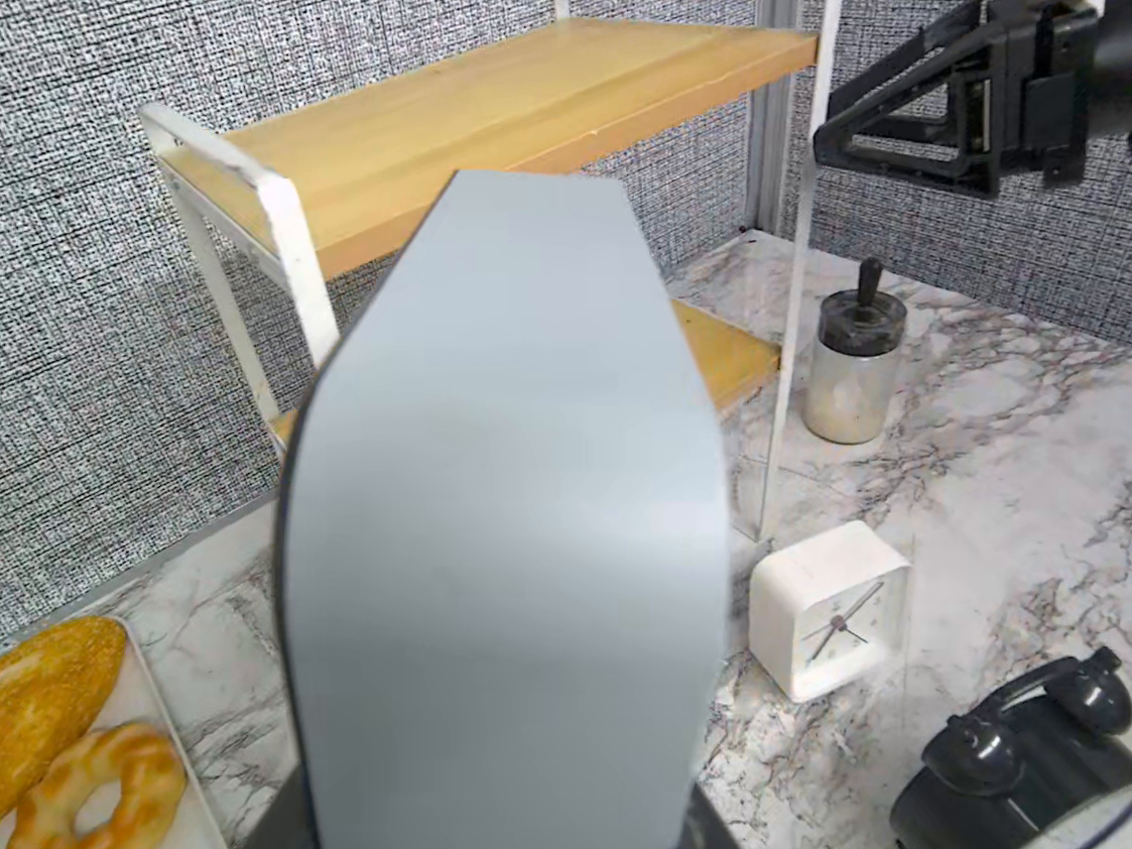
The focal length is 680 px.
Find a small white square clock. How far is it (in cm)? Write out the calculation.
Location: (830, 587)
Endpoints: (750, 646), (910, 570)
Apparent span = √((910 − 750)² + (646 − 570)²) = 177 px
Real span ≈ 10.1 cm
Depth = focal length × real span ÷ apparent span = 680 × 10.1 ÷ 177 = 38.8 cm
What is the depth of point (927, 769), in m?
0.307
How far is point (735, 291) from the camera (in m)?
0.782
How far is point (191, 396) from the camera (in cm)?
61.8
